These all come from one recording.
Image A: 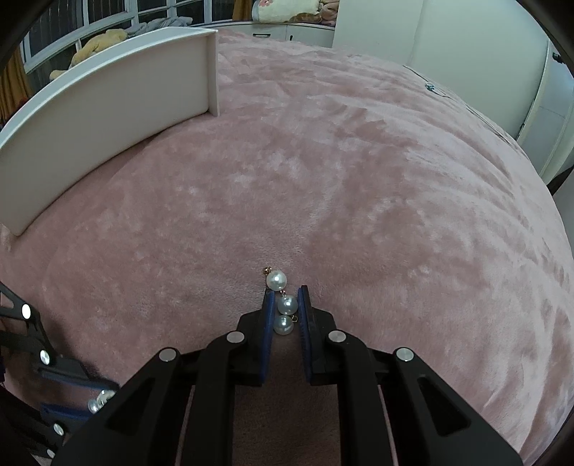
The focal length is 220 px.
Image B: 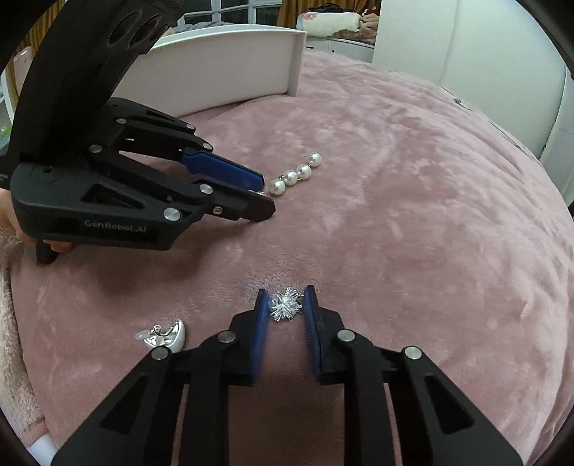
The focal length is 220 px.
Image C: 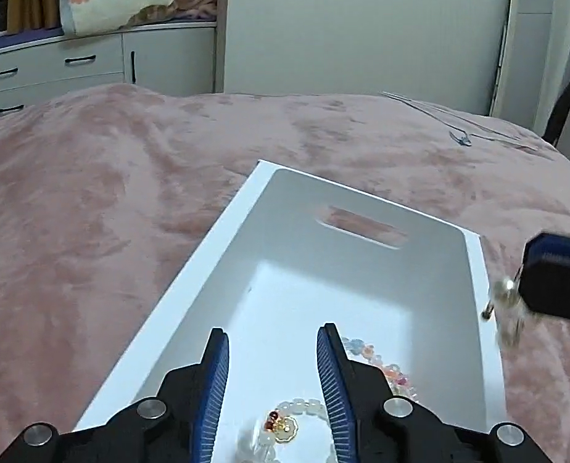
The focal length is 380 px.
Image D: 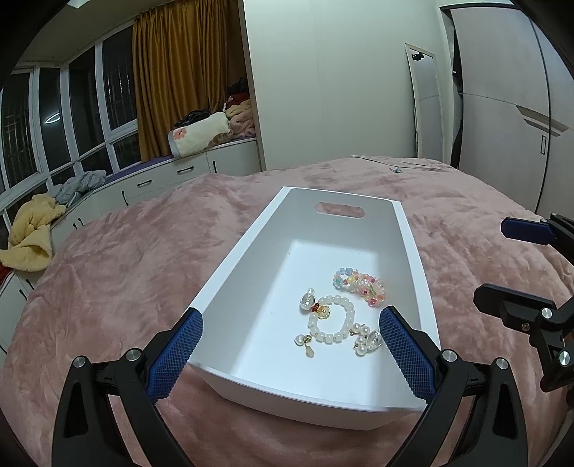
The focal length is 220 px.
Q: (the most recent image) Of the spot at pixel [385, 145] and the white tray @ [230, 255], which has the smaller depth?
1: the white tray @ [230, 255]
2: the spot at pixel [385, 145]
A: 1
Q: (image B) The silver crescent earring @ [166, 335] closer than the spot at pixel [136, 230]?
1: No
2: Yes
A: 1
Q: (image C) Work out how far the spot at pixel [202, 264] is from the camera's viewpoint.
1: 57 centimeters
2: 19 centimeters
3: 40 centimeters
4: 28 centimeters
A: 2
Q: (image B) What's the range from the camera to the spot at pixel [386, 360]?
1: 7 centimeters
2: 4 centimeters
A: 1
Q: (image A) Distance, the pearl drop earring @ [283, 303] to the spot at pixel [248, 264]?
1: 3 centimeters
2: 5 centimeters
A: 1
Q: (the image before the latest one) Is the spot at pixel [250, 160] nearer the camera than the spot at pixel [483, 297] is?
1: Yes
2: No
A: 2
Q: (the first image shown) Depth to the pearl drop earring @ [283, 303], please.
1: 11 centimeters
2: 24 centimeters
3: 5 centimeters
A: 1
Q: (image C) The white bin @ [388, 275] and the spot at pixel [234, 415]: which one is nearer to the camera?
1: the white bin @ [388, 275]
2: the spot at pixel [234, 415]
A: 2
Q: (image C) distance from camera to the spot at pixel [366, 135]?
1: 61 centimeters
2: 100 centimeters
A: 1
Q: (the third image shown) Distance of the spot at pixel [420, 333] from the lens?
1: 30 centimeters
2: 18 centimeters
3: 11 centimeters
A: 1
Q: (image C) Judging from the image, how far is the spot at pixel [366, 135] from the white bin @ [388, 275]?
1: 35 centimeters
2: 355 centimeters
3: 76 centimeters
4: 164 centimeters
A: 1
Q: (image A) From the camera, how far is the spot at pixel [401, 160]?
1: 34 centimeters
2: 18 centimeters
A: 2
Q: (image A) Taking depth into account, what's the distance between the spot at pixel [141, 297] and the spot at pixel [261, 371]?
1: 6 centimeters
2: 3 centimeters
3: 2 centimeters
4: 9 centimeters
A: 4
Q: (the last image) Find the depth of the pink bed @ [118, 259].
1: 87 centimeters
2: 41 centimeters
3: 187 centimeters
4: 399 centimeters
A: 2
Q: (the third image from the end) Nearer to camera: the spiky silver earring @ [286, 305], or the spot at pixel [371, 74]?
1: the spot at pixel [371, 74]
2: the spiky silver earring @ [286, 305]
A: 2
